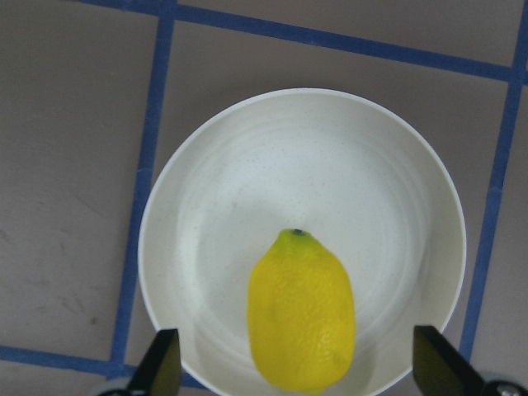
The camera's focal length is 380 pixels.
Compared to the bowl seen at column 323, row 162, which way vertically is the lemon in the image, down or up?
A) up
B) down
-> B
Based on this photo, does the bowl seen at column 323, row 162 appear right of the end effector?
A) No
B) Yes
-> B
